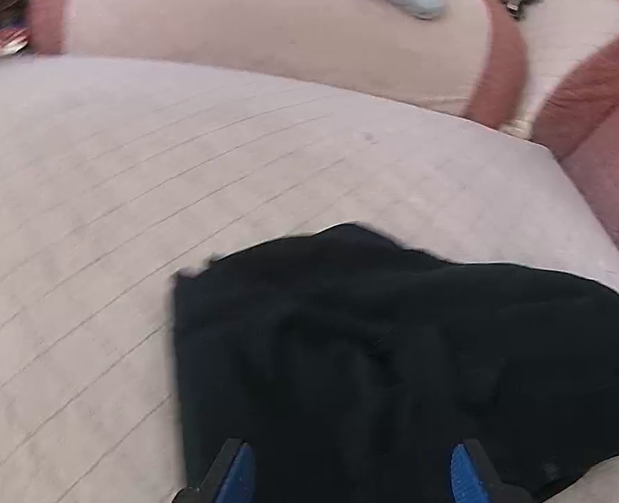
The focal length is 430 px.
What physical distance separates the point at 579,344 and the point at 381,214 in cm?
19.4

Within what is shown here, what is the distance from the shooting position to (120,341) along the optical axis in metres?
0.217

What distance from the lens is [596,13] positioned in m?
0.572

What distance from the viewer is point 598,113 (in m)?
0.633

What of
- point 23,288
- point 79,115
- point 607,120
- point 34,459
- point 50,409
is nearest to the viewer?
point 34,459

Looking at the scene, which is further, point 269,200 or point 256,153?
point 256,153

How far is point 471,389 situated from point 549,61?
670 mm

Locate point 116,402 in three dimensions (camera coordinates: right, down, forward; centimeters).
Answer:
(-10.0, 7.1, 19.1)

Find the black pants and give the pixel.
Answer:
(370, 369)

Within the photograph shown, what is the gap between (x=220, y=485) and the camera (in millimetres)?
84

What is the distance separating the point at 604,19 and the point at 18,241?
88.8 centimetres

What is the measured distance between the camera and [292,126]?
0.441 meters

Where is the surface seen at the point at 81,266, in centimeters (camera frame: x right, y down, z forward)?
(-14.6, 0.3, 24.6)

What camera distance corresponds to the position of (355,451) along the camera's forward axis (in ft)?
0.608

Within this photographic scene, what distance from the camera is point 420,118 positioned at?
1.863ft

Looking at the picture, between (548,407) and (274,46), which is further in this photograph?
(274,46)

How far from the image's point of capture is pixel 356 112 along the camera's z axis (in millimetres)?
515

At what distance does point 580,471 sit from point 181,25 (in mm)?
646

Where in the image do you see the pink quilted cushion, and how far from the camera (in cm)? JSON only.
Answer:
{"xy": [10, 286], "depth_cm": 22.1}
